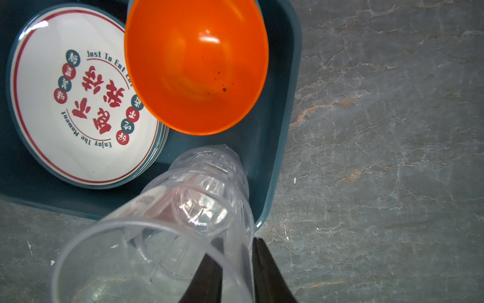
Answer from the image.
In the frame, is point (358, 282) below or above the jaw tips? In the frame, point (358, 282) is below the jaw tips.
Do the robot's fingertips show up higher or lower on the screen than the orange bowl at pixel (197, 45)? The robot's fingertips are lower in the photo.
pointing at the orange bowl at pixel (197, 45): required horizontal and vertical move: I'd say 3.3 cm to the left and 9.7 cm up.
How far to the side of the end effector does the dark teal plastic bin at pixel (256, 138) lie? 3.1 cm to the right.
